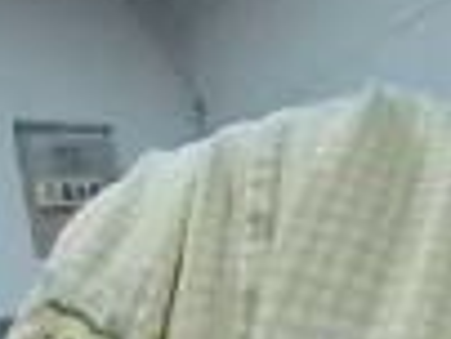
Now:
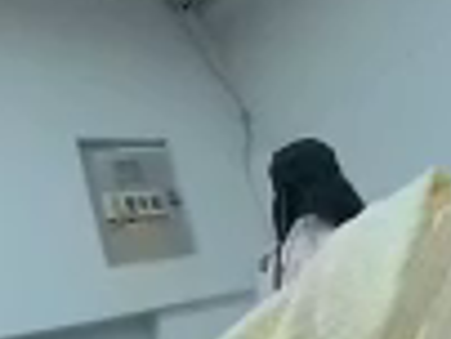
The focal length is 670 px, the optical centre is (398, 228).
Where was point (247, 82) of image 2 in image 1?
[203, 71]
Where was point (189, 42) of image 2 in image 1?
[143, 25]
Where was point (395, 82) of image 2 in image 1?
[354, 75]
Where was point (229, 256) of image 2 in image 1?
hidden
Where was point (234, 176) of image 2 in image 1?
hidden
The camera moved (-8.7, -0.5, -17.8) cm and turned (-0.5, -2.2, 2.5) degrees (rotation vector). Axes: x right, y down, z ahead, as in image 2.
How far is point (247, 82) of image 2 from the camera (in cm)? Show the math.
In image 1: (203, 71)
Lens distortion: too large to triangulate
Depth ≈ 332.9 cm
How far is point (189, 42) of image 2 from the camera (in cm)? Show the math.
In image 1: (143, 25)
Lens distortion: too large to triangulate
Depth ≈ 331.7 cm
